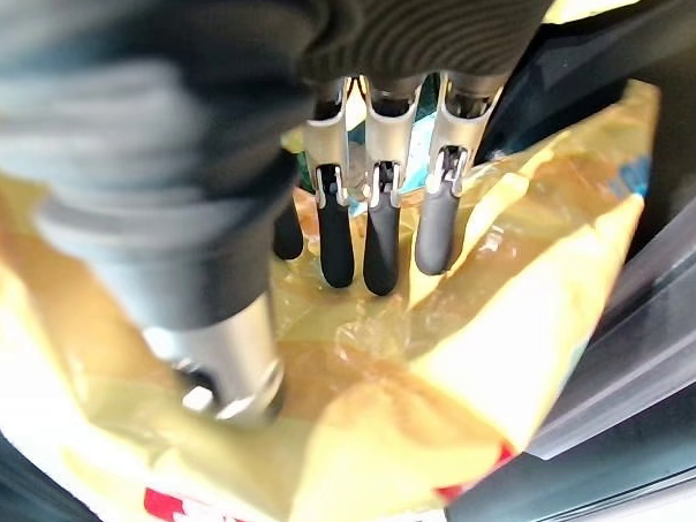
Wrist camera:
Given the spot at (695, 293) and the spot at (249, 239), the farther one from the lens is the spot at (695, 293).
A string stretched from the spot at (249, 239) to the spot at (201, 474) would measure 0.07m.
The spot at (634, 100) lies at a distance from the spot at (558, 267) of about 0.07m.
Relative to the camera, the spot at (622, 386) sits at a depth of 0.17m.
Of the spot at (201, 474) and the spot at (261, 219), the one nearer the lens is the spot at (261, 219).
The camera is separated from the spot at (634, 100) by 0.14m.
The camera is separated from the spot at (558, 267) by 0.12m.
